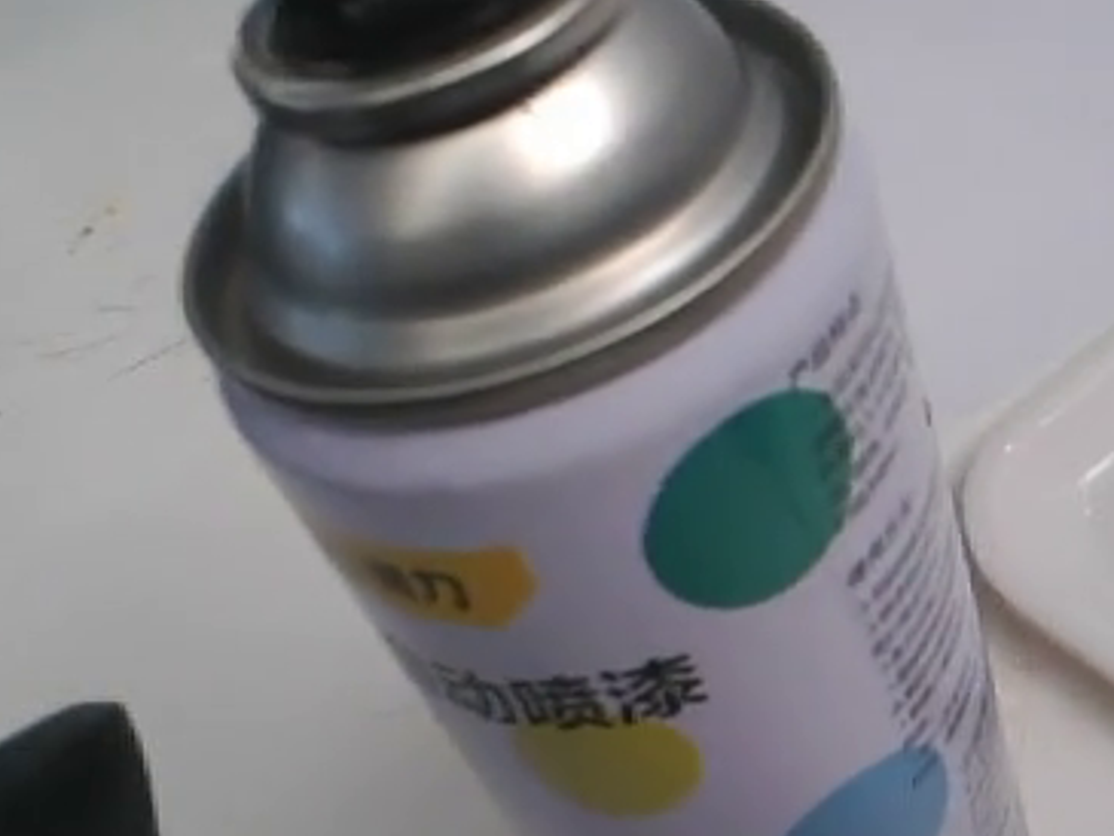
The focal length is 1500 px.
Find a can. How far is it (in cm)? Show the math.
Pixel: (660, 627)
Edge pixels: (307, 522), (917, 369)
Span in the image = sqrt((917 - 307)^2 + (522 - 369)^2) = 629 px
Physical span: about 5.5 cm
Depth = focal length * physical span / span in the image = 1500 * 5.5 / 629 = 13.1 cm
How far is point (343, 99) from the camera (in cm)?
10.8
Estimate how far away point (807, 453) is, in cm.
12.4
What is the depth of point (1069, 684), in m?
0.235
